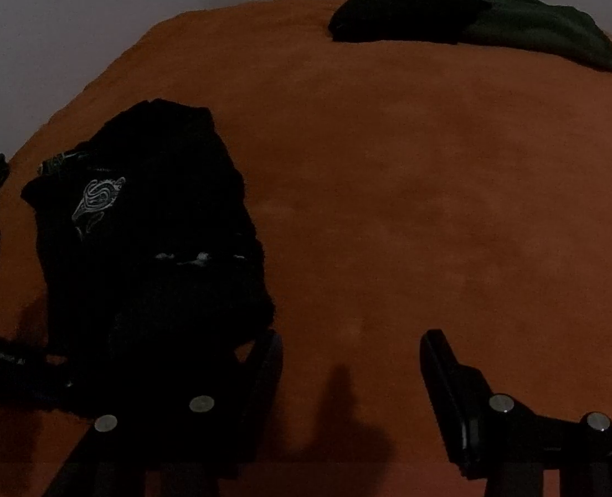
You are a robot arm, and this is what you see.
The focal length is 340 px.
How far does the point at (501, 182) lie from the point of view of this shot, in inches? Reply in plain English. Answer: From where the picture was taken, the point at (501, 182) is about 9.1 inches away.
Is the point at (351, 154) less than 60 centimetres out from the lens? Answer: Yes.
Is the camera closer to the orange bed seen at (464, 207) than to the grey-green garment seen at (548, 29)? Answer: Yes.
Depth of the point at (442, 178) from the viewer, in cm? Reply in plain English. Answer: The point at (442, 178) is at a depth of 24.7 centimetres.
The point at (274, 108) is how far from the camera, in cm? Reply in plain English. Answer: The distance between the lens and the point at (274, 108) is 37.1 centimetres.
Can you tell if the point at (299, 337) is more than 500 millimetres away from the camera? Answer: No.
